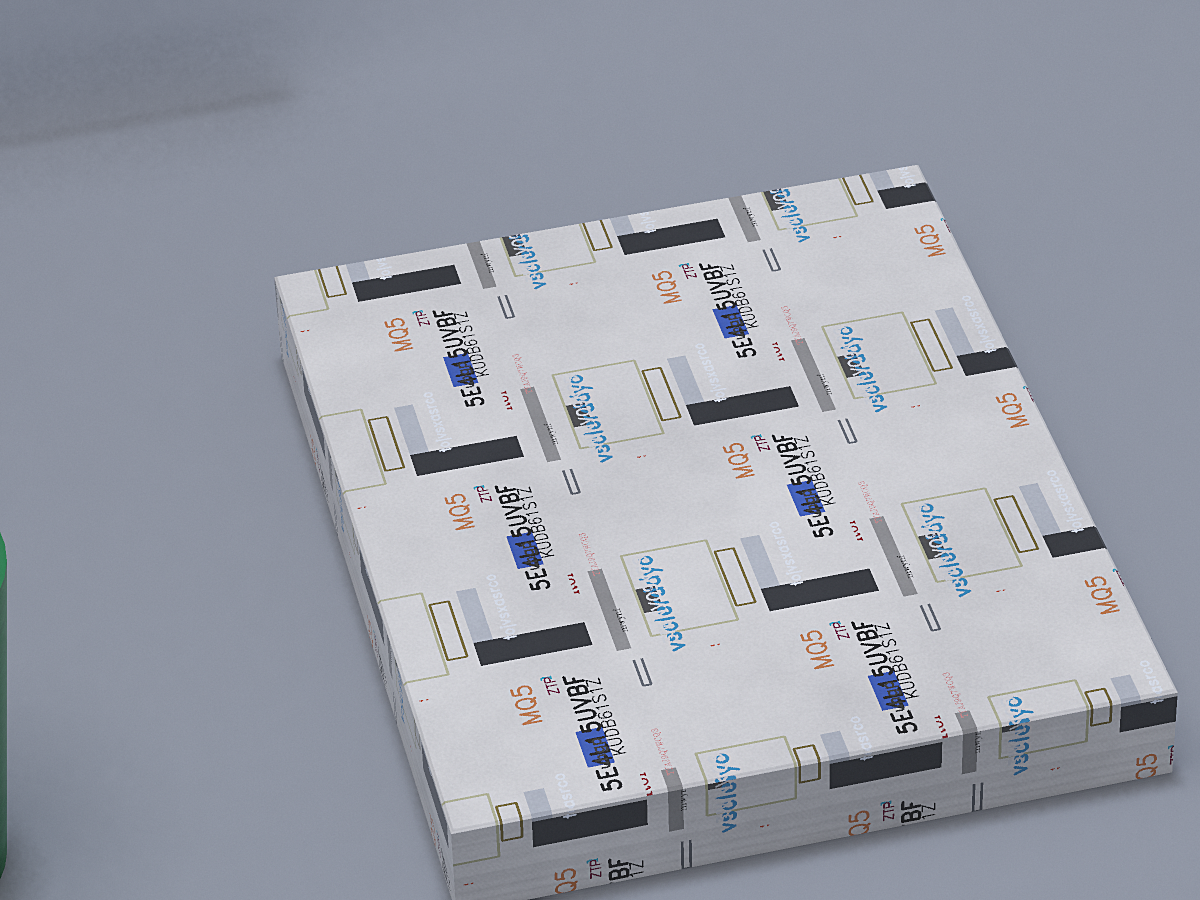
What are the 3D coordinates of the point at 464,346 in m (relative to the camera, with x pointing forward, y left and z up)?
(1.325, 0.037, 0.028)

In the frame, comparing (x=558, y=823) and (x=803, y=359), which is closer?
(x=558, y=823)

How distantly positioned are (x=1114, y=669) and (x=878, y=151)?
25.8 cm

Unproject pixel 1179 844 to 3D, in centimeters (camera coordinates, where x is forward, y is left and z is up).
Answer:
(121.8, -14.4, -9.8)

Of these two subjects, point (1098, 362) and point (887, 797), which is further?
point (1098, 362)

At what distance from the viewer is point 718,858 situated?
1215 millimetres

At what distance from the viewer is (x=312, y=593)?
4.251ft

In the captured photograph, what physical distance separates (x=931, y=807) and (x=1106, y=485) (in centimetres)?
13.7

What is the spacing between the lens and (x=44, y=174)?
4.710 ft

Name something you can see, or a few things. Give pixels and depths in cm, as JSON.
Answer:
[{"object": "box", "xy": [711, 537], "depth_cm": 126.4}]

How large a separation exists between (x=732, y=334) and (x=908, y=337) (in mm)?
47

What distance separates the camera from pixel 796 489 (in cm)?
127.8

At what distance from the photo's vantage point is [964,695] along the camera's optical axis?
3.995 feet

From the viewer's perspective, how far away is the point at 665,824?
1203mm

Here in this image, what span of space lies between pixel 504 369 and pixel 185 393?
0.098m

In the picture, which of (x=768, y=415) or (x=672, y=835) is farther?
(x=768, y=415)

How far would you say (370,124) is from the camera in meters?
1.450

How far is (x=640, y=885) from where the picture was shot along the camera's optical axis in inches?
47.71
